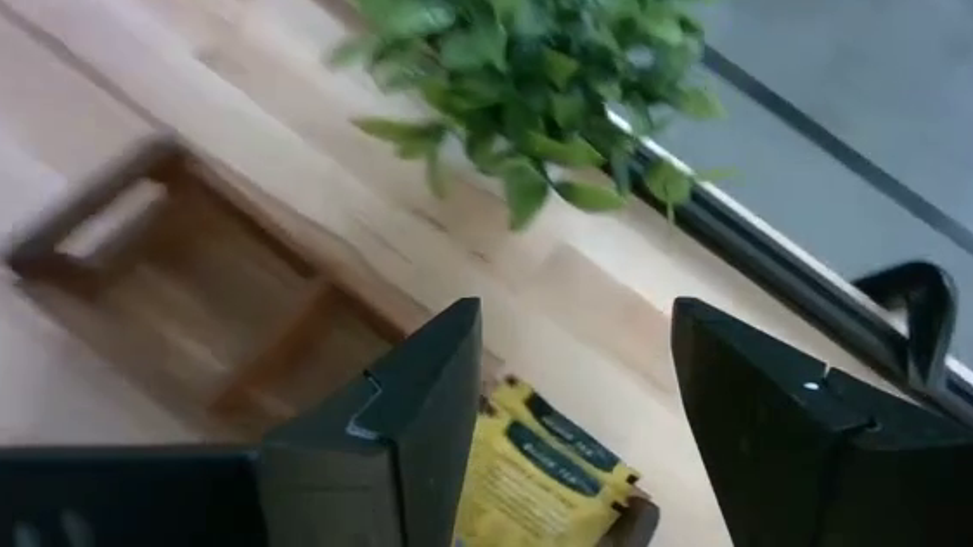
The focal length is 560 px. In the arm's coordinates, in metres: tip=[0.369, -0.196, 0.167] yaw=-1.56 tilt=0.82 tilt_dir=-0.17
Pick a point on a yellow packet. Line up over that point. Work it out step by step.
Yellow packet: at (516, 397)
Going straight down, the gripper lands at: (504, 411)
Gap right in the image ~ 0.005 m
Gap up in the image ~ 0.005 m
Image right, in the arm's axes = (cos(yaw), sin(yaw)) = (cos(-1.56), sin(-1.56)) = (0.011, -1.000)
Image up, in the arm's axes = (-sin(yaw), cos(yaw)) = (1.000, 0.011)
Move = gap right * image right + gap up * image up = 0.005 * (0.011, -1.000) + 0.005 * (1.000, 0.011) = (0.005, -0.005) m
Goal = tip + move = (0.369, -0.196) + (0.005, -0.005) = (0.374, -0.201) m
Distance to move = sqrt(0.005**2 + (-0.005)**2) = 0.007 m
Already lined up (within 0.02 m)? 0.007 < 0.02, so yes
